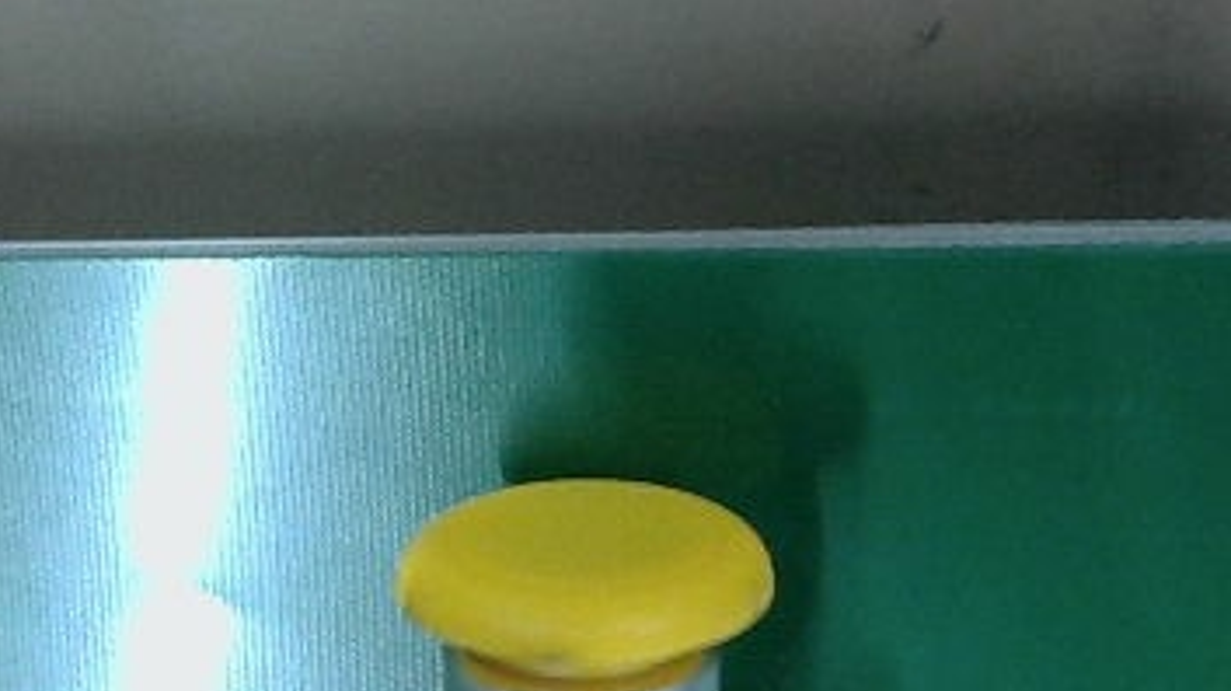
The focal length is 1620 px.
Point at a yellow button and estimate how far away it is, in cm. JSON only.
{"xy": [556, 577], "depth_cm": 16.6}
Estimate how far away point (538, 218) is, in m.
0.260
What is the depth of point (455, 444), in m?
0.192
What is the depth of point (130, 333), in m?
0.196
